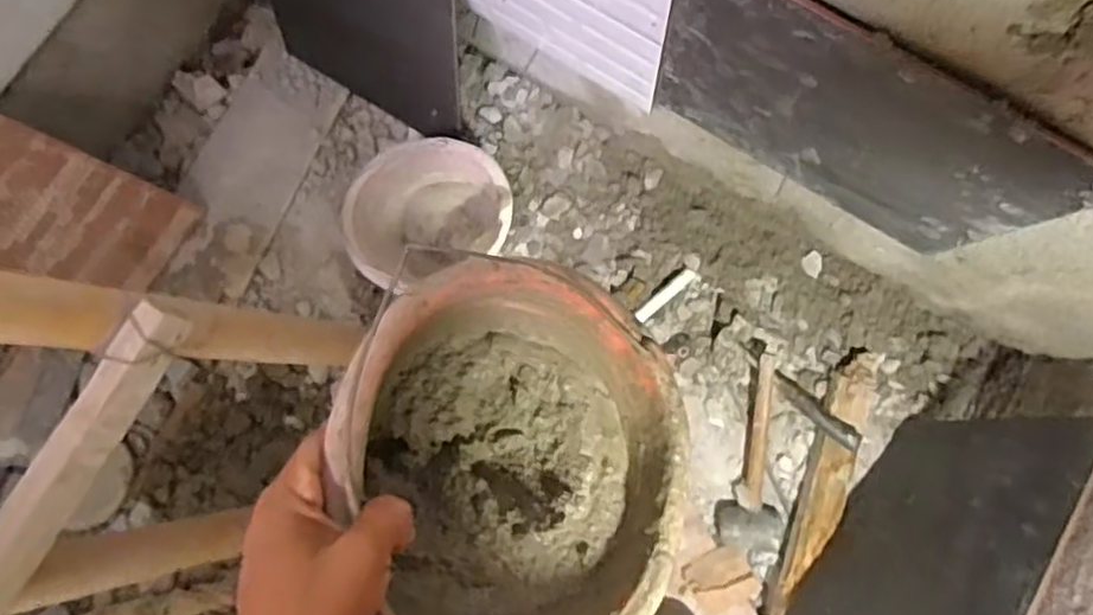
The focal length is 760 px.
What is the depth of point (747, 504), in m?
1.196
